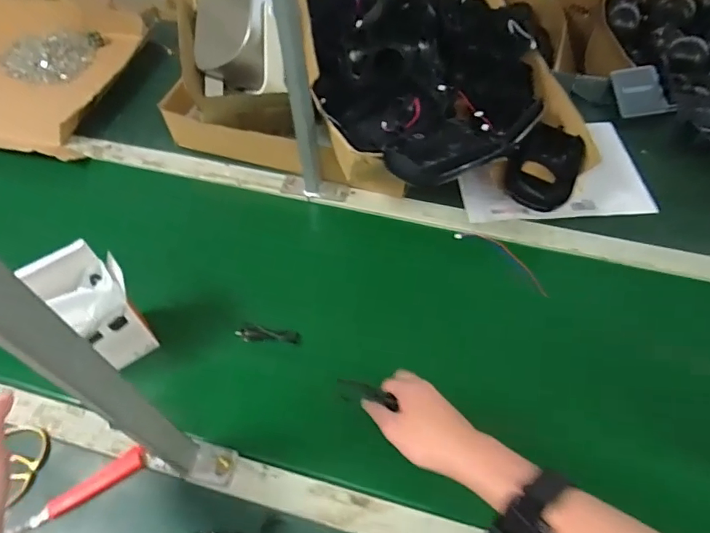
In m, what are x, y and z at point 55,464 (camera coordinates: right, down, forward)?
(-0.343, 0.227, 0.551)

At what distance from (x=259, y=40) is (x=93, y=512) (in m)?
0.625

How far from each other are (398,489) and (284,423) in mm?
210

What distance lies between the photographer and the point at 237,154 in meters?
0.895

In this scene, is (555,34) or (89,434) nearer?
(89,434)

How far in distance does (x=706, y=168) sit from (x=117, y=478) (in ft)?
3.049

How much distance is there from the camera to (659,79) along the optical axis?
0.847m

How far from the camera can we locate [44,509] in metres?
0.520

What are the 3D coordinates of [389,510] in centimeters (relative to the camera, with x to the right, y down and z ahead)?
(3.7, 26.7, 52.6)

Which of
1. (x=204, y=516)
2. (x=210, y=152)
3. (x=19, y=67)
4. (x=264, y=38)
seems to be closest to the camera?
(x=204, y=516)

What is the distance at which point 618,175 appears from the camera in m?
0.768

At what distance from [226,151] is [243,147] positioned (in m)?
0.034

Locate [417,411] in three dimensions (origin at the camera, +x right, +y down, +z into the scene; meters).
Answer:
(0.056, 0.130, 0.430)

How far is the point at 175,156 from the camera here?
834 mm

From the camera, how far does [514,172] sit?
731 mm

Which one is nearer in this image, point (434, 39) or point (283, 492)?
point (283, 492)

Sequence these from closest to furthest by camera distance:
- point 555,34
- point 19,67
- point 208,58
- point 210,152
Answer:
point 208,58 < point 210,152 < point 19,67 < point 555,34

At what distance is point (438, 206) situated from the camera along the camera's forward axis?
75.9cm

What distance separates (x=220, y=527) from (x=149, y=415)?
0.166 meters

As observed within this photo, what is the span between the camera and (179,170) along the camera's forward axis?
0.837 metres

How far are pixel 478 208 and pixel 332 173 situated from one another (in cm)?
24.5

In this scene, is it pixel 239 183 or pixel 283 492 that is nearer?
pixel 283 492

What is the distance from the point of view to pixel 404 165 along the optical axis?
0.593 m
